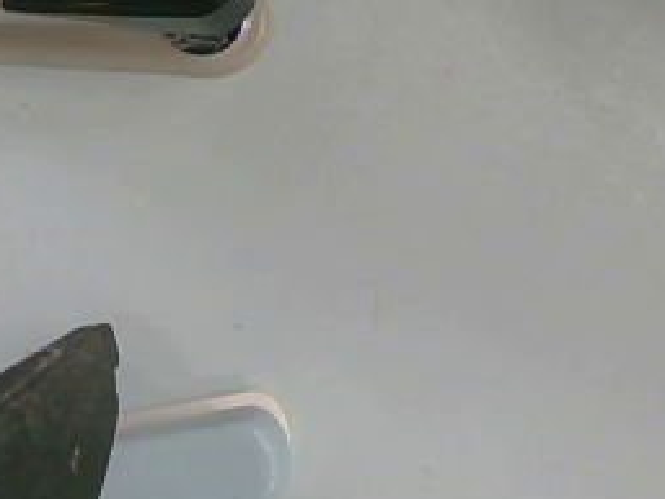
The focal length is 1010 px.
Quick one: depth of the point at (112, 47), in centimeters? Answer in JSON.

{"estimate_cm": 32.2}

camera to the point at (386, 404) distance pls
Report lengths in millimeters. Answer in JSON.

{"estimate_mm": 331}

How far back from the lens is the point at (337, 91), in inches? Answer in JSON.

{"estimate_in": 13.0}

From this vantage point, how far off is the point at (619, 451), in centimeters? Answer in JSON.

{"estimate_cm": 33.9}

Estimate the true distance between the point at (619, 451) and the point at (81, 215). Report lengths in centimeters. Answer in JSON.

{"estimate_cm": 19.3}

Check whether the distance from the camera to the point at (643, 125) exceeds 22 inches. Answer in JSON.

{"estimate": false}

